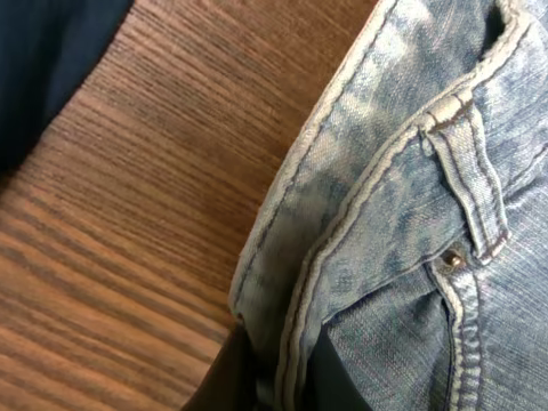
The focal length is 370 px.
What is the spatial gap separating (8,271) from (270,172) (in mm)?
75

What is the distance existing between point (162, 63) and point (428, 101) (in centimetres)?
7.1

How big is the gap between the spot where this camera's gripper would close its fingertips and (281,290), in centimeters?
1.2

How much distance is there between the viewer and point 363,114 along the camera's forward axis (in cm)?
9.9

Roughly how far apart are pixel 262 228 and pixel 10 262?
68 mm

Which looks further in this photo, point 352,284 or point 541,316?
point 541,316

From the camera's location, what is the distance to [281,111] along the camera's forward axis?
0.101 m

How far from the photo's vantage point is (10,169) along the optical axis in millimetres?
93

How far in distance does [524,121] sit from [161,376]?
13.6 cm

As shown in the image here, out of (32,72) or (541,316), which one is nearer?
(32,72)

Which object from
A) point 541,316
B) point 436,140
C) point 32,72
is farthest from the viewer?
point 541,316

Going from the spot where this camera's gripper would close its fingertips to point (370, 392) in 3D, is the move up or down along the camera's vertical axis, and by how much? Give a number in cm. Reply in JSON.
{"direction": "down", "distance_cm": 2.5}

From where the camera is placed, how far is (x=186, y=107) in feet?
0.318

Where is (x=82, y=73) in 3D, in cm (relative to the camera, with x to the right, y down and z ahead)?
(-4.6, -3.2, 9.0)

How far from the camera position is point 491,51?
10.1 cm

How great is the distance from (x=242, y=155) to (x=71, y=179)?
4.5cm

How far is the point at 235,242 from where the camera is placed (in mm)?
109

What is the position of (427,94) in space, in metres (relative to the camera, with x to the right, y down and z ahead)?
(0.042, -0.031, 0.101)

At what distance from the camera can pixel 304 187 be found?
9.7 centimetres

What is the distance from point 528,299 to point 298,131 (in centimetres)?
10.3

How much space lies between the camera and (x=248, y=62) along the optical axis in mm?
97

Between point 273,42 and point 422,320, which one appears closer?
point 273,42

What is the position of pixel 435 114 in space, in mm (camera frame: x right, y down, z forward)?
(45, -25, 101)

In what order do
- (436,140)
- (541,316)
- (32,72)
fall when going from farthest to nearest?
(541,316)
(436,140)
(32,72)

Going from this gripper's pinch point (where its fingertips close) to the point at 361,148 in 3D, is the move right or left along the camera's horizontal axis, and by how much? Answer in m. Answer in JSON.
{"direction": "right", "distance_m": 0.023}

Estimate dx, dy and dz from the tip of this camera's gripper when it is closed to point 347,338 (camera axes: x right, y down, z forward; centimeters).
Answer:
(2.1, 0.5, 1.3)

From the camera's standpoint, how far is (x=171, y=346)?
0.375ft
